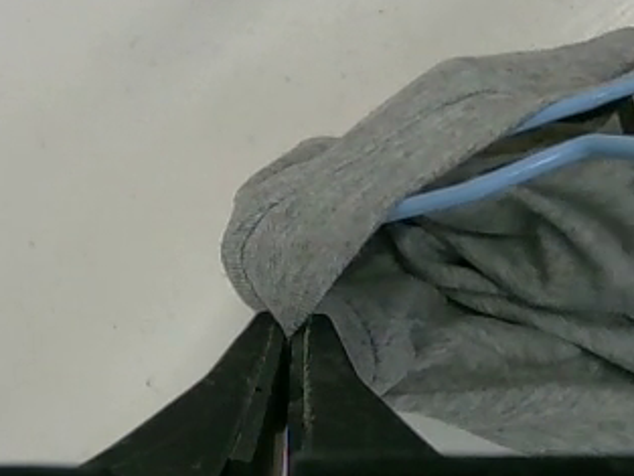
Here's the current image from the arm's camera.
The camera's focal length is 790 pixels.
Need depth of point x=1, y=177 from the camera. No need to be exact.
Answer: The camera is 0.40 m from point x=1, y=177.
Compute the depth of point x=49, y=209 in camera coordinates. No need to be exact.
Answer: Around 0.39 m.
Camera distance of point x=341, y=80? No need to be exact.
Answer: About 0.35 m.
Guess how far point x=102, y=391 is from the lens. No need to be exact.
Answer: About 0.39 m.
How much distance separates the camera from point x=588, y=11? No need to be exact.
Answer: Maybe 0.31 m.
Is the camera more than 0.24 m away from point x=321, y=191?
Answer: no
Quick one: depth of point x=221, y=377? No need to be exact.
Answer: I'd estimate 0.11 m.
